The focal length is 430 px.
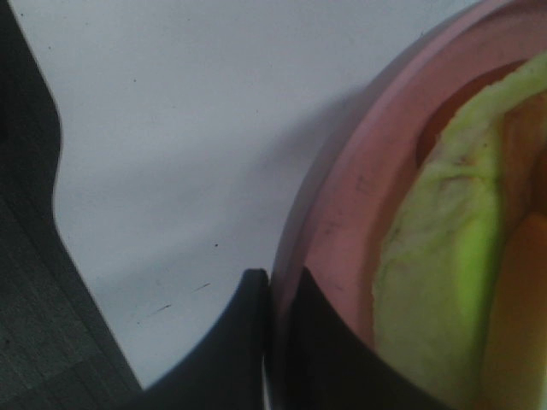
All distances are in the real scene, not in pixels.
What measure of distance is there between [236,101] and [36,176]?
0.720m

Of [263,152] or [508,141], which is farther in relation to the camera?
[263,152]

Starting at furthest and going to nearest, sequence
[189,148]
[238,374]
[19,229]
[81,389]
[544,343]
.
[81,389], [19,229], [189,148], [544,343], [238,374]

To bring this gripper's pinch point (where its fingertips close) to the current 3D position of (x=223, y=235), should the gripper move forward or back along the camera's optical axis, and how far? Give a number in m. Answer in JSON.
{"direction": "forward", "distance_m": 0.127}

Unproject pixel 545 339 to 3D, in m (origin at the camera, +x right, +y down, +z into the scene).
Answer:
(0.070, 0.039, 0.111)

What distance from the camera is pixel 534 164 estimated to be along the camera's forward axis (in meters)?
0.117

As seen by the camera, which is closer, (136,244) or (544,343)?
(544,343)

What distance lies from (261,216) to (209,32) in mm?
106

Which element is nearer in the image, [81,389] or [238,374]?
[238,374]

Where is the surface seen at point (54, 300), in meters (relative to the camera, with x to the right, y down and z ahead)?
(-0.491, 0.250, 0.965)

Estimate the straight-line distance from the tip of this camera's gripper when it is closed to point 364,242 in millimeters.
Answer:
33

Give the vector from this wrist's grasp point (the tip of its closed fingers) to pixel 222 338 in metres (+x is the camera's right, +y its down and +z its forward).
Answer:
(-0.010, -0.003, -0.040)

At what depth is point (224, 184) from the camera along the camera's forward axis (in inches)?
9.48

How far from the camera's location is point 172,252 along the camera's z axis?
0.783ft

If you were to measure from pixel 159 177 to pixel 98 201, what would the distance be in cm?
3.2

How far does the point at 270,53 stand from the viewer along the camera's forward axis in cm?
23.4

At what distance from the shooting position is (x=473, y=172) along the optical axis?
0.123 metres

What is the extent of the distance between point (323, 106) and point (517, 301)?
0.529 ft

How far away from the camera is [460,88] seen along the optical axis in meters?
0.125

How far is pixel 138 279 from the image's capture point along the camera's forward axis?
0.235 m

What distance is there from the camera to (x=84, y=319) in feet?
3.280

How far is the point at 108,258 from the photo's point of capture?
0.228 metres

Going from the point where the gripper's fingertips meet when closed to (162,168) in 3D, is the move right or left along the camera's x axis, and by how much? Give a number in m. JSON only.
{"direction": "left", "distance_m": 0.059}

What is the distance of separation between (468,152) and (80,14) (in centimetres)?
17.9

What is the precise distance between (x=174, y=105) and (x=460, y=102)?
145 millimetres

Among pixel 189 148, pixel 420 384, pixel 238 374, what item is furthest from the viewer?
pixel 189 148

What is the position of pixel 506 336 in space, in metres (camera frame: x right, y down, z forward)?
(0.064, 0.041, 0.119)
